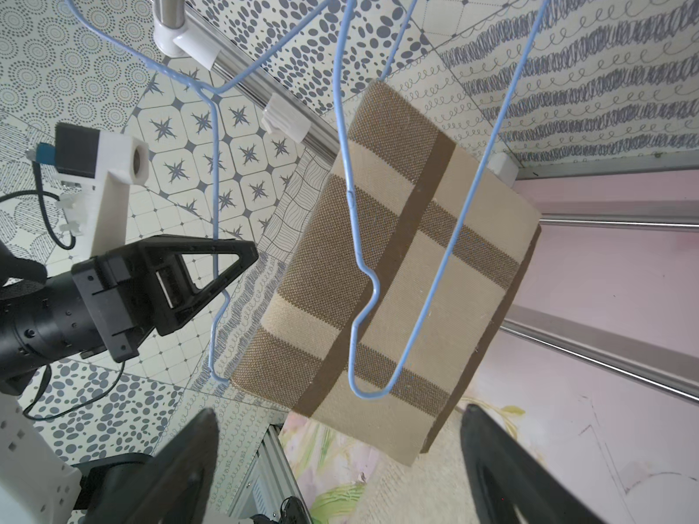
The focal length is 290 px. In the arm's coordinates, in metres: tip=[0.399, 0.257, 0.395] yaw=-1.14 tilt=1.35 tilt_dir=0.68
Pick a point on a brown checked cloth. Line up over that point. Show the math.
Brown checked cloth: at (414, 171)
Spot straight below the gripper: (637, 521)
Offset right in the image ≈ 0.017 m (as if seen from straight overhead; perspective puts the point's pixel left of the landing spot)
Offset up in the image ≈ 0.218 m
Image right, in the arm's axes = (cos(yaw), sin(yaw)) = (cos(-1.14), sin(-1.14)) = (0.418, -0.909)
Image up, in the arm's axes = (-sin(yaw), cos(yaw)) = (0.909, 0.418)
Move = offset right × image right + offset up × image up = 0.017 × (0.418, -0.909) + 0.218 × (0.909, 0.418) = (0.205, 0.076) m
Goal = tip + move = (0.399, 0.257) + (0.205, 0.076) = (0.604, 0.333) m
Length of the move = √(0.205² + 0.076²) = 0.219 m
Lined up to begin with (within 0.02 m)? 0.219 ≥ 0.02, so no
